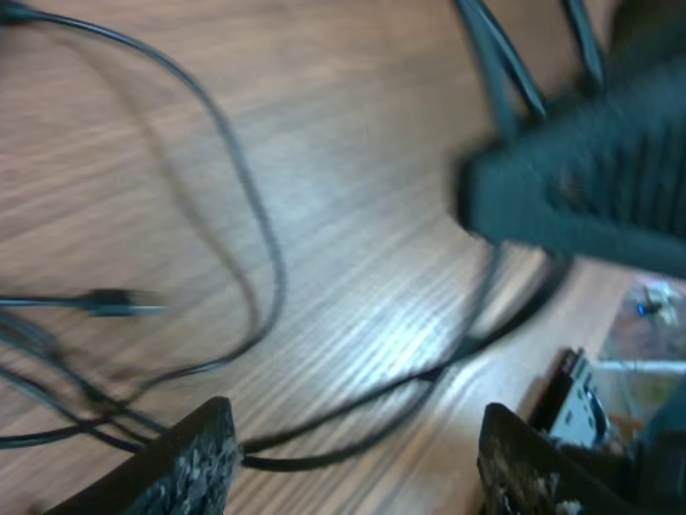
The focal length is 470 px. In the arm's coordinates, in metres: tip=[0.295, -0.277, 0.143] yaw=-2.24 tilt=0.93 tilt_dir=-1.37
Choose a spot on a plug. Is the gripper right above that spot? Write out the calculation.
Plug: pixel (110, 301)
Going straight down, the gripper lands at: (138, 382)
Error right in the picture: about -0.016 m
Error up in the picture: about 0.036 m
Picture right, in the arm's axes = (cos(yaw), sin(yaw)) = (cos(-2.24), sin(-2.24)) = (-0.620, -0.784)
Picture up, in the arm's axes = (-sin(yaw), cos(yaw)) = (0.784, -0.620)
Move = error right * picture right + error up * picture up = -0.016 * (-0.620, -0.784) + 0.036 * (0.784, -0.620) = (0.038, -0.010) m
New position = tip + move = (0.295, -0.277) + (0.038, -0.010) = (0.333, -0.287) m
Distance to move = sqrt(0.038^2 + (-0.010)^2) = 0.039 m
Lined up (within 0.02 m)? 0.039 >= 0.02, so no
